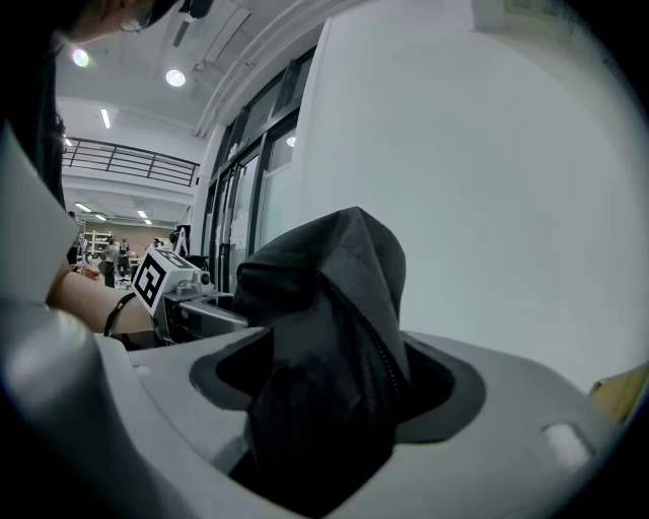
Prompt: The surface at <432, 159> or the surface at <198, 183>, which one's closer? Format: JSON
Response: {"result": "surface at <432, 159>"}

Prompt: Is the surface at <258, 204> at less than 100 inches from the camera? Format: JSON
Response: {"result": true}

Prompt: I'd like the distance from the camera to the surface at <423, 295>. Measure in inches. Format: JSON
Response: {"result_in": 15.8}

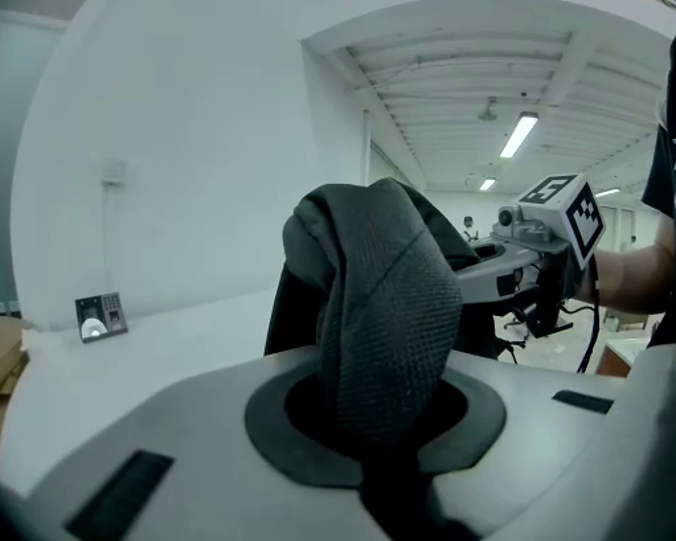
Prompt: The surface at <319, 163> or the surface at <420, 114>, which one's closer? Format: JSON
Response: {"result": "surface at <319, 163>"}

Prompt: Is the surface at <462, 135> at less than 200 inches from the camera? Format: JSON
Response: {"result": true}

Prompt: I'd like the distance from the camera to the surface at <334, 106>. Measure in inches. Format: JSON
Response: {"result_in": 53.3}

